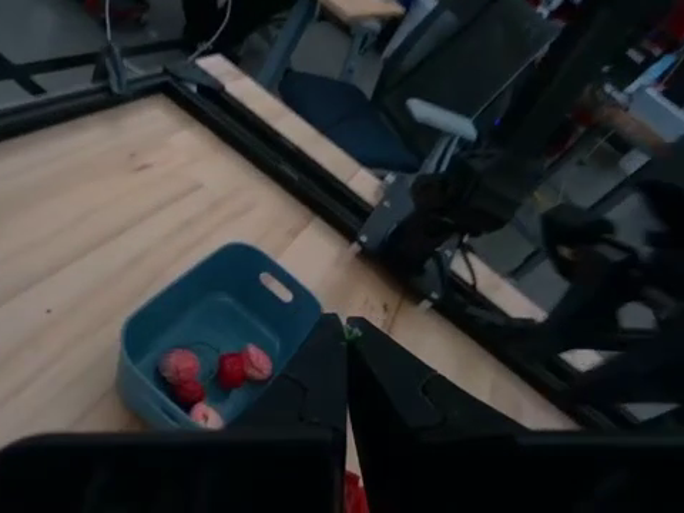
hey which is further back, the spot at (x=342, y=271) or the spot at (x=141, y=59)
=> the spot at (x=141, y=59)
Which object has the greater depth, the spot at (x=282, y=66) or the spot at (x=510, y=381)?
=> the spot at (x=282, y=66)
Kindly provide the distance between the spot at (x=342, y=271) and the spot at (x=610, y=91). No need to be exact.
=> 218 cm
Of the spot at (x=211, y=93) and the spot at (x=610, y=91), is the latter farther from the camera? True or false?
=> true
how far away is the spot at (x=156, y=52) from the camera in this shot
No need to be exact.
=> 243 cm
